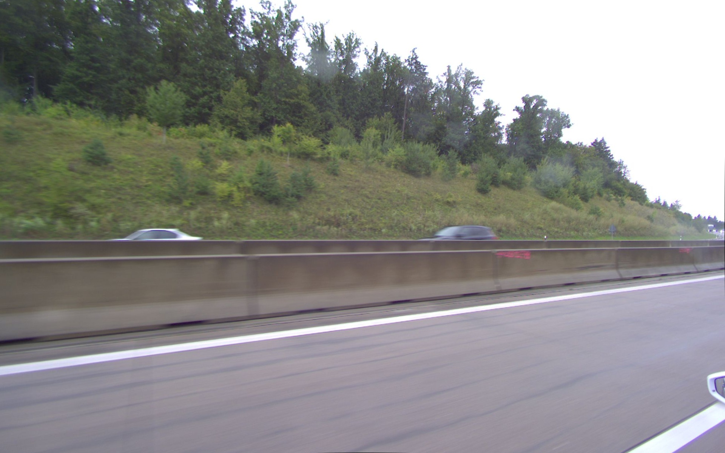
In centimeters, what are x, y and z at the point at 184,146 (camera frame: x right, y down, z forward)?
(-1738, -763, 3579)

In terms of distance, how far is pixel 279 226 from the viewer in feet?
99.5

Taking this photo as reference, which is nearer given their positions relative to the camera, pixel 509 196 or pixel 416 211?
pixel 416 211

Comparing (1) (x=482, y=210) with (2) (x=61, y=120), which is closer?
(2) (x=61, y=120)

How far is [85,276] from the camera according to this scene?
5.15 m

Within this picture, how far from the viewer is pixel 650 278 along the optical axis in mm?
12126

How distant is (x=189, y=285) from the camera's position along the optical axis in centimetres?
576

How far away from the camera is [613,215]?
65.8 m

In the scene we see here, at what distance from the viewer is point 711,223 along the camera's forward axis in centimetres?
1457

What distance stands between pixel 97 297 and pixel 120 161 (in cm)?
3046

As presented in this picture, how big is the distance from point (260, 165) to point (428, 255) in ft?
94.0

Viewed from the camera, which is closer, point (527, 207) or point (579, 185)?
point (527, 207)

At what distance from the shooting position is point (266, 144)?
135 feet

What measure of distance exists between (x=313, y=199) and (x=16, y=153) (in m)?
22.2

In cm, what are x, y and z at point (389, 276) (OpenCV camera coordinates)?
(50, 95, 773)

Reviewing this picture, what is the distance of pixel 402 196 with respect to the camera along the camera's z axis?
42.5 meters

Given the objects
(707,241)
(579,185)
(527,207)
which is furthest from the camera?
(579,185)

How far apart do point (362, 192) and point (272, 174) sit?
10.5 metres

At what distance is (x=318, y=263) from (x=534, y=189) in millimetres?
66015

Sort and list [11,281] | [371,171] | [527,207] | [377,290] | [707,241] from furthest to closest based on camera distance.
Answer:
[527,207], [371,171], [707,241], [377,290], [11,281]

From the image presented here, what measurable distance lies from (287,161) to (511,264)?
3355 cm

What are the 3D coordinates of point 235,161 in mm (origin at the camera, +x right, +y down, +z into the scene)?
(-12660, -6334, 36378)

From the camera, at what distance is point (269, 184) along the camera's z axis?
3329cm
